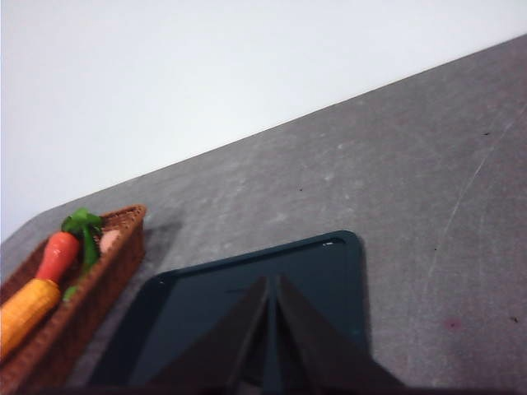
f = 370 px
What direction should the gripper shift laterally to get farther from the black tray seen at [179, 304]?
right

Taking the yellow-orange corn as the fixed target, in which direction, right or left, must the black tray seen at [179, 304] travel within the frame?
left

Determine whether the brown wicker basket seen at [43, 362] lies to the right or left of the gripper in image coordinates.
left

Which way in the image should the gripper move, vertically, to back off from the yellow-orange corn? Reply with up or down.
up

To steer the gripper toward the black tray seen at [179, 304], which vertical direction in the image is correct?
down

